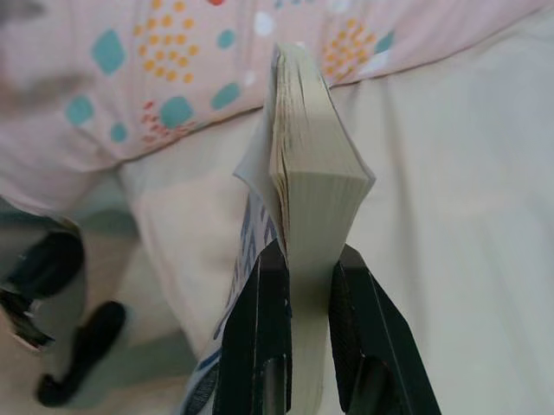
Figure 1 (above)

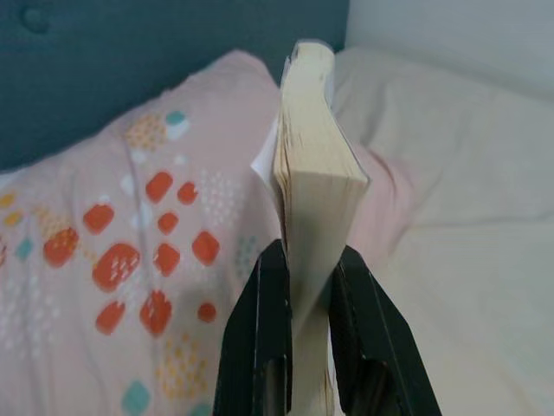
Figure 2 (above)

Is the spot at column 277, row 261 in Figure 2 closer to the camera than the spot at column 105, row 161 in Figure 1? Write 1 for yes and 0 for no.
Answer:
1
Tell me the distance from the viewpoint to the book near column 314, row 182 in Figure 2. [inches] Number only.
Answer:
3.0
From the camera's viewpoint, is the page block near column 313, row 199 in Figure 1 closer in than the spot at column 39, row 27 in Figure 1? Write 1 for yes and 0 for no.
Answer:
1
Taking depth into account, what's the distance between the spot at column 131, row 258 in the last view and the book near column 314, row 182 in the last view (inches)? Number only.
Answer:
11.8
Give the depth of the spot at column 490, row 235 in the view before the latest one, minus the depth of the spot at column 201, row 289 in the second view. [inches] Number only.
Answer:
-2.3
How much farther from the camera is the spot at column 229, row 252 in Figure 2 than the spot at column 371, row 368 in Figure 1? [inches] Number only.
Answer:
11.6
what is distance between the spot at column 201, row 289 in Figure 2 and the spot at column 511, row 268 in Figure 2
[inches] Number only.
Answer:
15.5
